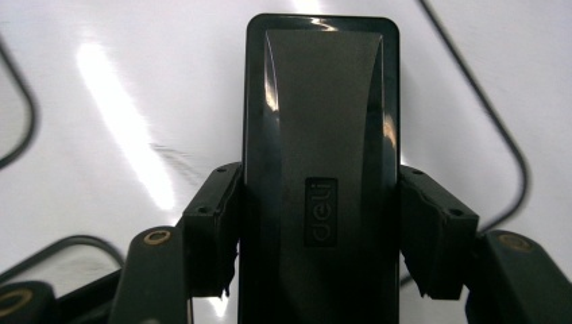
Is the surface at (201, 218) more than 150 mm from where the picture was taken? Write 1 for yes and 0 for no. 0
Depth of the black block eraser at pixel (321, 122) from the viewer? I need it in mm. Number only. 80
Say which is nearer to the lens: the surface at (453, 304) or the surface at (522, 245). surface at (522, 245)
